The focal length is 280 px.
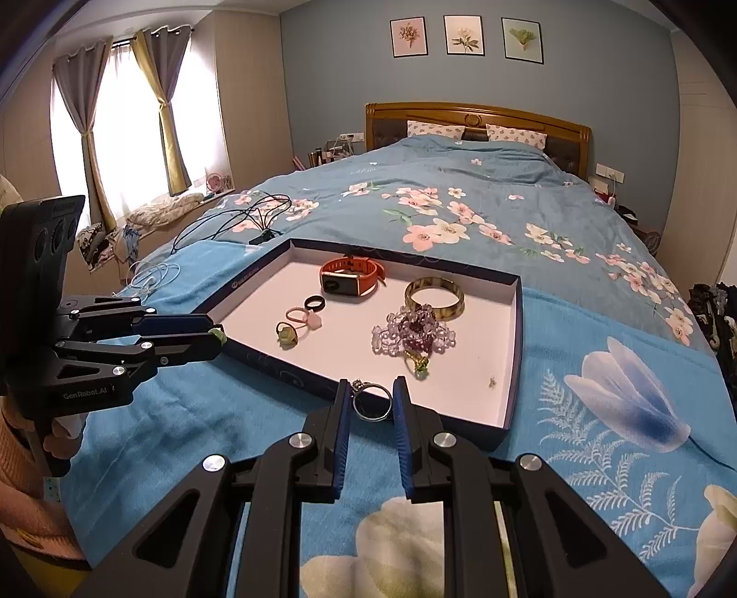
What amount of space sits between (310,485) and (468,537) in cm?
4.2

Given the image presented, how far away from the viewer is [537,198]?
903mm

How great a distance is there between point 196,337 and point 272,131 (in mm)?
2903

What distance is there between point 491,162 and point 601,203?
2.283ft

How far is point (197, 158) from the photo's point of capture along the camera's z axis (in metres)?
1.942

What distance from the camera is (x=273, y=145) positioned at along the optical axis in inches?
90.62

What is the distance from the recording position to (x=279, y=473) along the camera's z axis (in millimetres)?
63

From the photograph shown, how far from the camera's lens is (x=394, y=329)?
25.4cm

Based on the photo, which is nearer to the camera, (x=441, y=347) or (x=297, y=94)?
(x=441, y=347)

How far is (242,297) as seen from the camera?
0.309 m

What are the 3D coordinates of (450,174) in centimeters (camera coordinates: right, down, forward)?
(32.3, -58.2, 99.9)

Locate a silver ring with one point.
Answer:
(371, 401)

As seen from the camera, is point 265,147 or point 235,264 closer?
point 235,264

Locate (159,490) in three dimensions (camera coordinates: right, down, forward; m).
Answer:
(-0.156, 0.127, 0.136)

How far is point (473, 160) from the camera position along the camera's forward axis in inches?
54.73

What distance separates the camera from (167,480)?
144mm

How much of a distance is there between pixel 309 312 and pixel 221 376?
10.5 cm

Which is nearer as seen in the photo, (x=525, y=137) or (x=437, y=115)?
(x=525, y=137)
